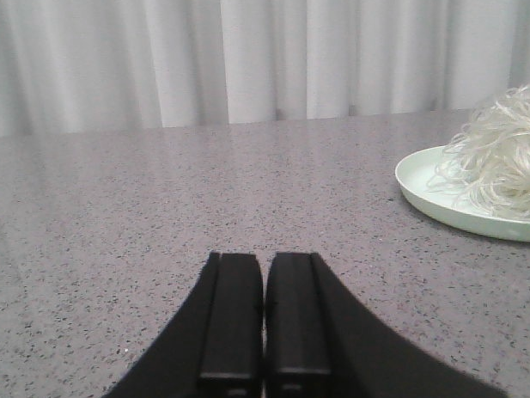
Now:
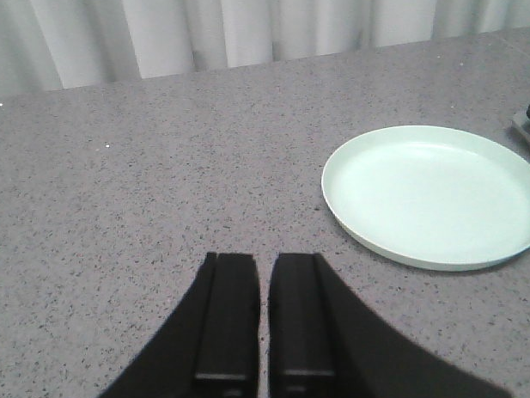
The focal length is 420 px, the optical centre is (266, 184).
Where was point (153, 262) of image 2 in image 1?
[228, 223]
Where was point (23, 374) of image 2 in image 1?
[99, 282]
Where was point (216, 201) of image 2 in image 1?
[290, 191]
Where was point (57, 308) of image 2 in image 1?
[137, 245]
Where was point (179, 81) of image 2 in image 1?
[263, 125]
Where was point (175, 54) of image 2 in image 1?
[261, 105]
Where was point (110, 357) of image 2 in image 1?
[181, 277]
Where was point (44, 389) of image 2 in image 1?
[116, 293]
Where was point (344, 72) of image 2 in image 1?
[418, 122]
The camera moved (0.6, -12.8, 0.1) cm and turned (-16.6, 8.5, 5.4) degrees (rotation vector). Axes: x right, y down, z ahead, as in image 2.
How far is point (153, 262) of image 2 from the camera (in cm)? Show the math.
In image 1: (228, 223)
Lens distortion: small
With the camera's turn undone = (228, 223) rotated by (16.6, -8.5, -5.4) degrees = (161, 106)
Shift in y = 106 − 262 = -156 px
Pixels from centre = 106 − 184 = -78 px
Depth = (focal length × move down − pixels from centre × move ahead) / shift = (420 × (-12.8) − (-78) × 0.1) / (-156) = (-5376 − (-7.8)) / (-156) = -5368.2 / (-156) = 34.4 cm
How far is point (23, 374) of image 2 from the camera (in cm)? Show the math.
In image 1: (99, 282)
Lens distortion: small
With the camera's turn undone = (99, 282) rotated by (16.6, -8.5, -5.4) degrees = (33, 180)
Shift in y = 180 − 374 = -194 px
Pixels from centre = 180 − 184 = -4 px
Depth = (focal length × move down − pixels from centre × move ahead) / shift = (420 × (-12.8) − (-4) × 0.1) / (-194) = (-5376 − (-0.4)) / (-194) = -5375.6 / (-194) = 27.7 cm
